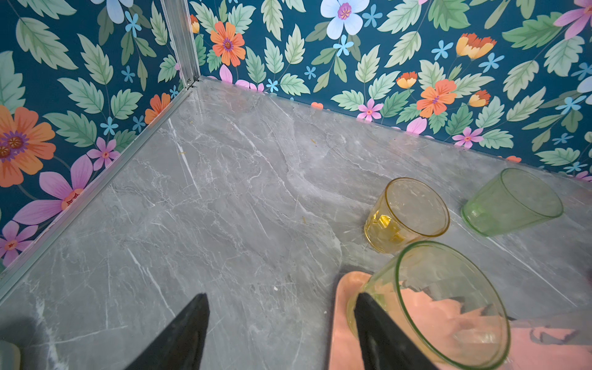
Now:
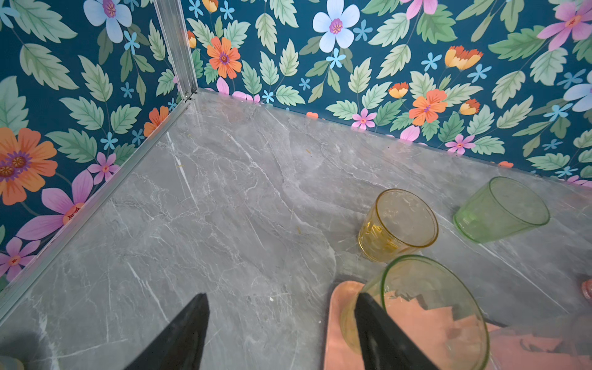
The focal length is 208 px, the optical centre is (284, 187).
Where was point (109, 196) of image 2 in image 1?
[109, 182]
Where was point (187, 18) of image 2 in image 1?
[190, 2]
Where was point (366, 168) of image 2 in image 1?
[372, 159]
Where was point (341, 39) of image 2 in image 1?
[349, 25]
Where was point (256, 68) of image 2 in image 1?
[260, 55]
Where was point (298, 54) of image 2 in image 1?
[304, 40]
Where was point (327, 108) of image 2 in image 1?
[333, 98]
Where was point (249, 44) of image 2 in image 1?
[254, 29]
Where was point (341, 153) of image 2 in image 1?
[346, 143]
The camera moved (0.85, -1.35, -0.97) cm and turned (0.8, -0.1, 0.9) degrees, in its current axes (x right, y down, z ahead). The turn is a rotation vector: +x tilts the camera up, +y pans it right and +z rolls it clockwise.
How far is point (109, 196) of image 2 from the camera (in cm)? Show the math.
In image 1: (109, 182)
Lens distortion: small
Corrected for the turn = (109, 182) rotated by (-0.8, 0.1, -0.9) degrees = (110, 188)
Parallax in y = 188 − 196 = -8 px, too small to triangulate
Depth by eye ≈ 35.1 cm
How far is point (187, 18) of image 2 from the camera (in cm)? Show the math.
In image 1: (190, 2)
Lens distortion: small, but non-square pixels can throw off triangulation
Depth by eye ≈ 46.8 cm
